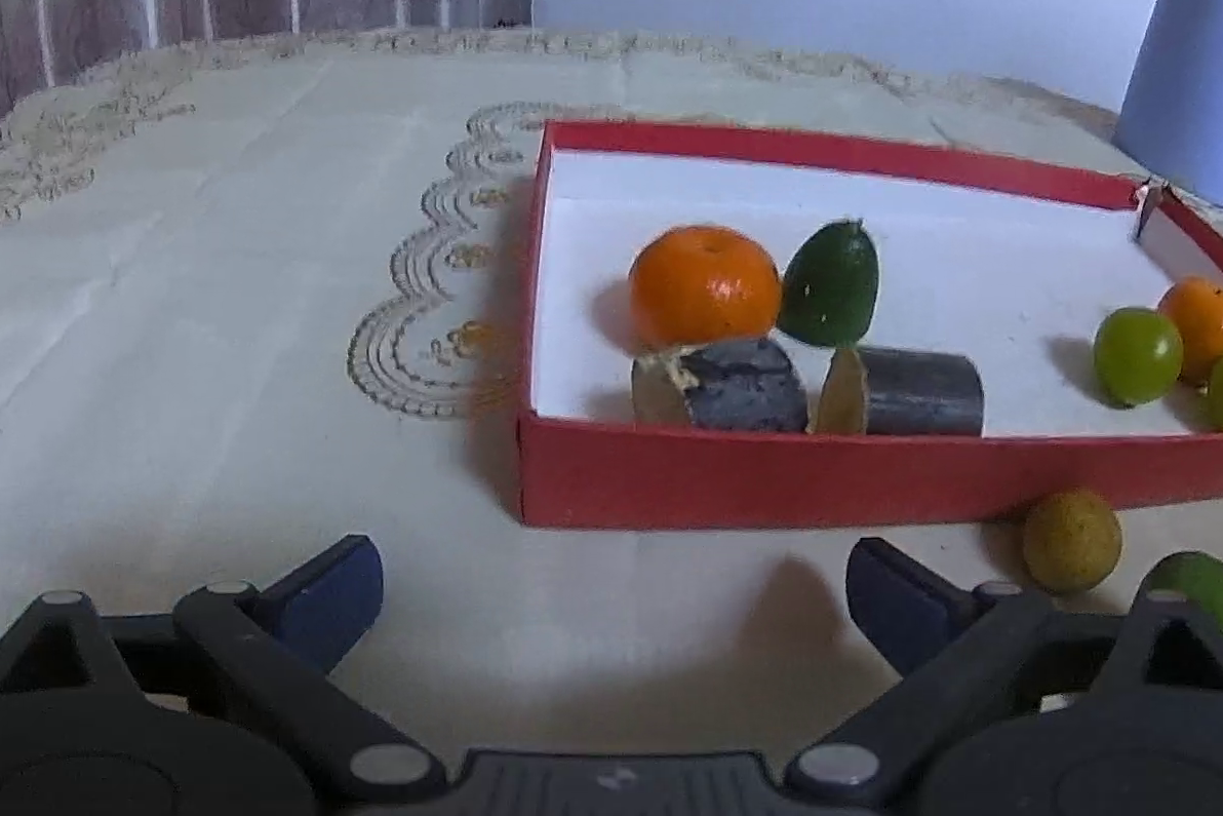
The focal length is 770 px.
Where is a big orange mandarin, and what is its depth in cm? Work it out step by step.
Pixel: (706, 299)
Edge pixels: (629, 288), (779, 281)
Apparent size = √((779 - 629)² + (288 - 281)²) = 150 px
True size ≈ 4.3 cm
Depth = focal length × true size / apparent size = 770 × 4.3 / 150 = 22.1 cm
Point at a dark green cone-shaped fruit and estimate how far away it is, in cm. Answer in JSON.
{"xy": [831, 282], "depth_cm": 22.2}
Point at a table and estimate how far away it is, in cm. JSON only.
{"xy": [123, 346], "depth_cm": 21.4}
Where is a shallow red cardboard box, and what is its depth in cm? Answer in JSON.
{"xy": [842, 479], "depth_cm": 16.1}
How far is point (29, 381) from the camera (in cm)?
19.5
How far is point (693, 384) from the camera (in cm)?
16.3
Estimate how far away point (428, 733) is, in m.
0.126
